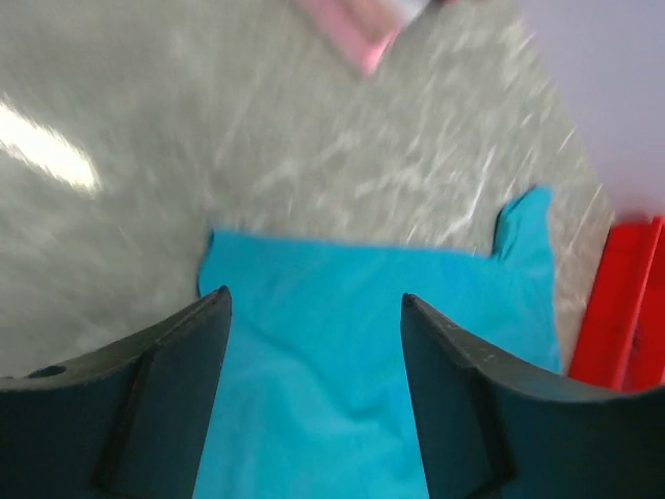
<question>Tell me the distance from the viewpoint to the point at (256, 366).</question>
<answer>31.0 cm.</answer>
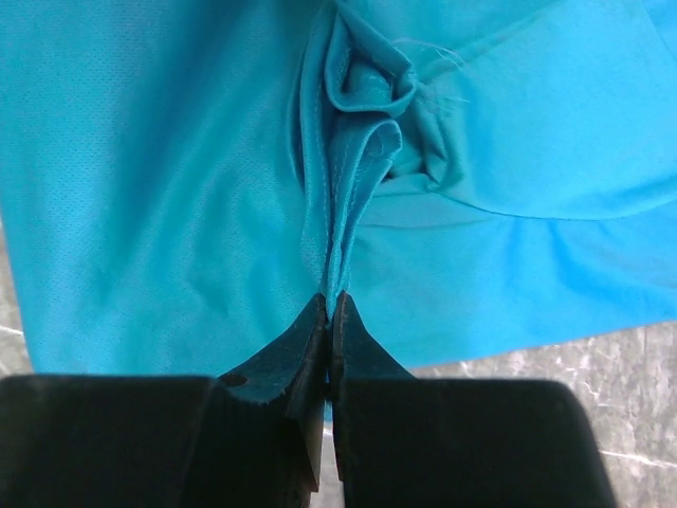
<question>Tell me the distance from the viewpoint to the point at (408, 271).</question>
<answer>21.4 cm.</answer>
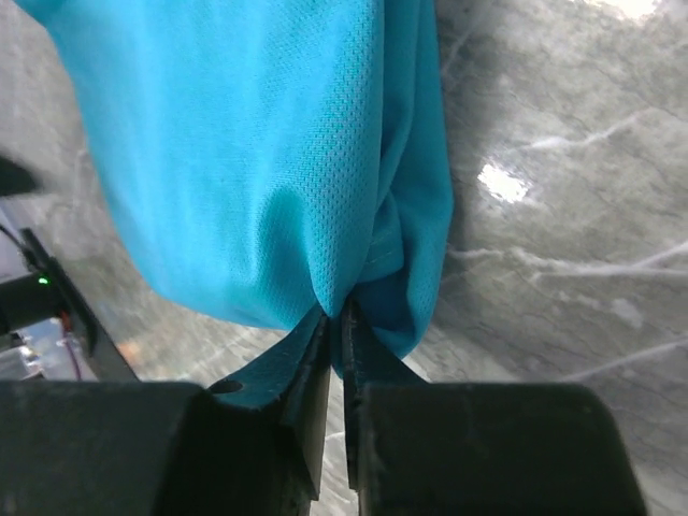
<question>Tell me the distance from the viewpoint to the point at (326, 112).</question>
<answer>11.7 cm.</answer>
